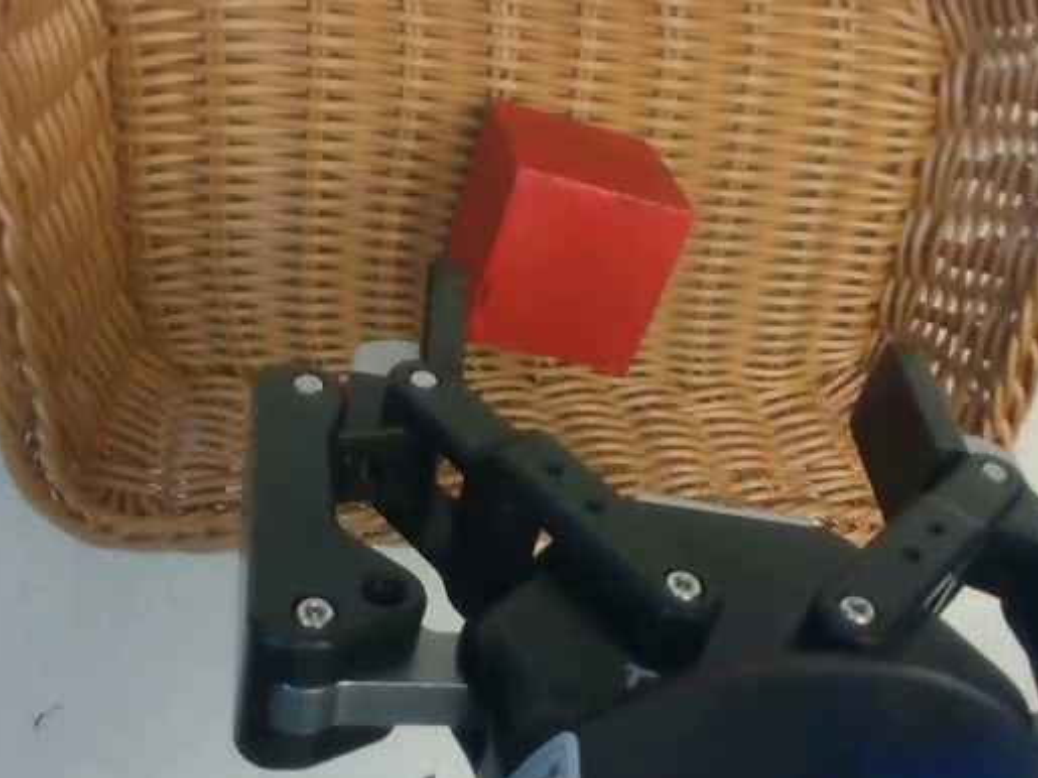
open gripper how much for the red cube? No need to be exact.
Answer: 7cm
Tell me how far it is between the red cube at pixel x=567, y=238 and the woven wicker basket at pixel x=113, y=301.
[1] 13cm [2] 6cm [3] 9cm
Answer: 1
